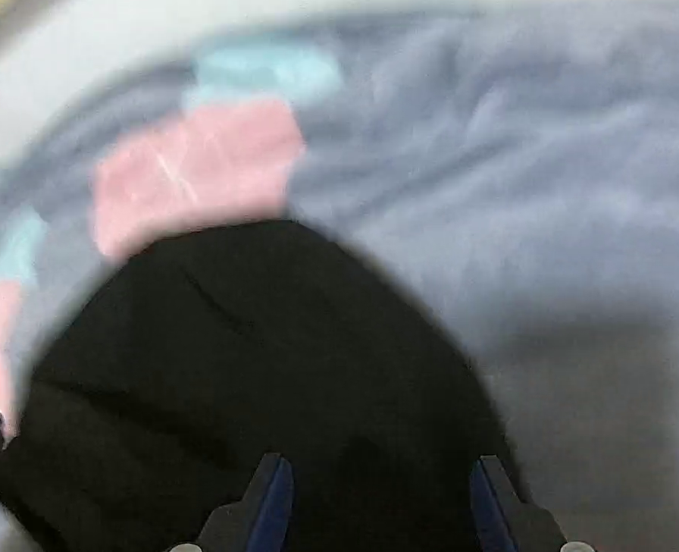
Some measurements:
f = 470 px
nearer the camera? the spot at pixel (327, 154) or the spot at pixel (9, 272)
Reply in plain English.
I'd say the spot at pixel (327, 154).
Of the spot at pixel (401, 267) and the spot at pixel (79, 87), which one is farther from the camera? Reply in plain English.
It's the spot at pixel (79, 87).
Based on this photo, what's the distance between the spot at pixel (242, 157) and the spot at pixel (9, 272)? Reply in plain English.
~30.0 centimetres
I need to know if the spot at pixel (620, 468) is closer than 7 centimetres to the camera.
no
Estimate how far the spot at pixel (401, 267) lies from the spot at pixel (620, 468) in the physical scene. Reply in plain English.
About 14.5 centimetres.
Distance from camera: which is greater, the spot at pixel (542, 343) or the spot at pixel (242, 157)? Reply in plain English.
That's the spot at pixel (242, 157).
Measure the spot at pixel (79, 87) to the spot at pixel (327, 154), straight line. Reply in plain English.
Straight line: 40.7 centimetres.
